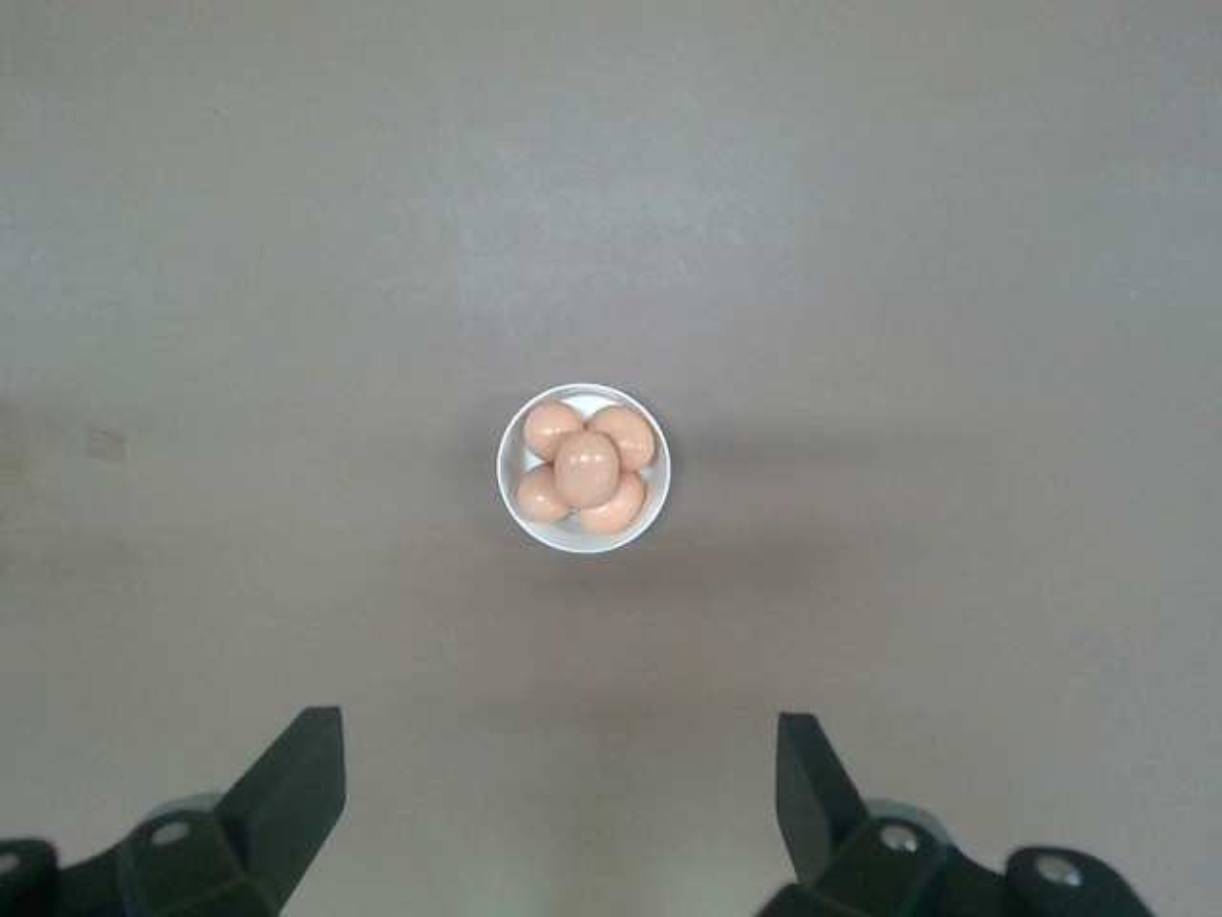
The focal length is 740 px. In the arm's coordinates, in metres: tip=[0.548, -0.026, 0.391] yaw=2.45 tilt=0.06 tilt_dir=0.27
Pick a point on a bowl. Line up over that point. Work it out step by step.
Bowl: at (526, 516)
Spot straight below the gripper: (610, 472)
Error right in the image ≈ -0.061 m
Error up in the image ≈ -0.036 m
Image right, in the arm's axes = (cos(yaw), sin(yaw)) = (cos(2.45), sin(2.45)) = (-0.770, 0.638)
Image up, in the arm's axes = (-sin(yaw), cos(yaw)) = (-0.638, -0.770)
Move = error right × image right + error up × image up = -0.061 × (-0.770, 0.638) + (-0.036) × (-0.638, -0.770) = (0.070, -0.011) m
Goal = tip + move = (0.548, -0.026) + (0.070, -0.011) = (0.618, -0.037) m
Length of the move = √(0.070² + (-0.011)²) = 0.071 m
Already lined up (within 0.02 m)? 0.071 ≥ 0.02, so no
